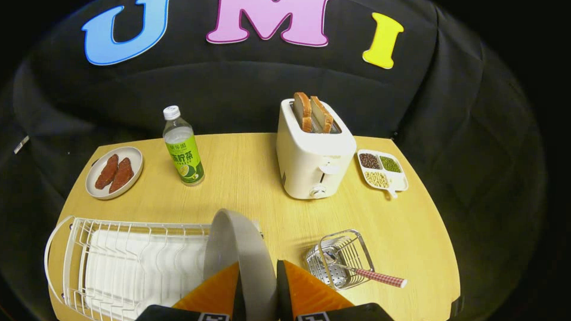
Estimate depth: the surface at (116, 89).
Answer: 15.5 inches
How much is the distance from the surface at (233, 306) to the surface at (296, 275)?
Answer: 2.0 inches
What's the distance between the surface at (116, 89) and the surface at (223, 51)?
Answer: 14.0 inches
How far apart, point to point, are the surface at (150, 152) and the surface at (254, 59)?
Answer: 17.2 inches
